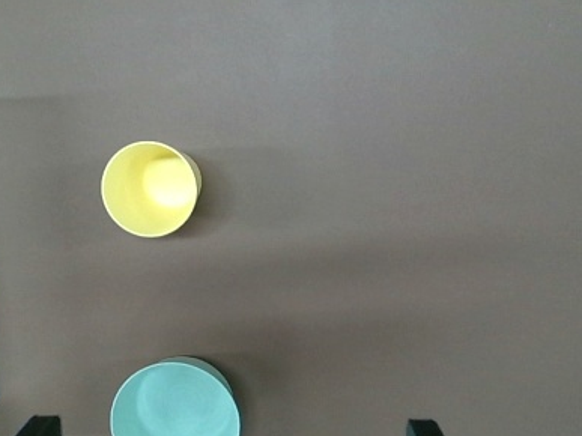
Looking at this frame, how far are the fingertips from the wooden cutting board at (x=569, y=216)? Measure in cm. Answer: no wooden cutting board in view
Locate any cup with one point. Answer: (x=149, y=190)
